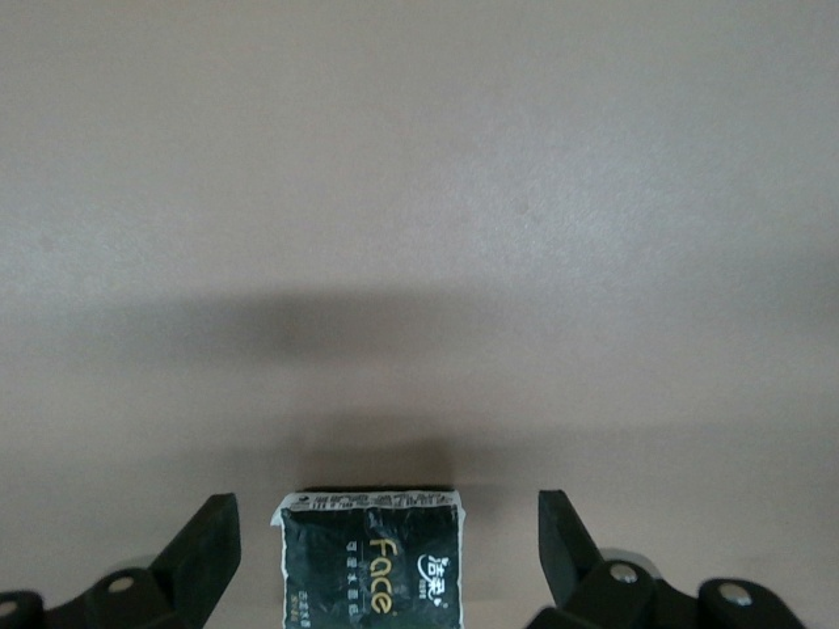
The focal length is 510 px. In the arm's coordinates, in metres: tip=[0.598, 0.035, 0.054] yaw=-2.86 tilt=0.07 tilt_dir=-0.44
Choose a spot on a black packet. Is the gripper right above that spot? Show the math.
Black packet: pixel (371, 557)
Spot straight below the gripper: (402, 449)
Error right in the image ≈ -0.010 m
Error up in the image ≈ -0.032 m
Image right, in the arm's axes = (cos(yaw), sin(yaw)) = (cos(-2.86), sin(-2.86)) = (-0.961, -0.278)
Image up, in the arm's axes = (-sin(yaw), cos(yaw)) = (0.278, -0.961)
Move = error right * image right + error up * image up = -0.010 * (-0.961, -0.278) + (-0.032) * (0.278, -0.961) = (0.001, 0.034) m
Target = tip + move = (0.598, 0.035) + (0.001, 0.034) = (0.599, 0.069) m
Distance to move = sqrt(0.001^2 + 0.034^2) = 0.034 m
Lined up (within 0.02 m)? 0.034 >= 0.02, so no
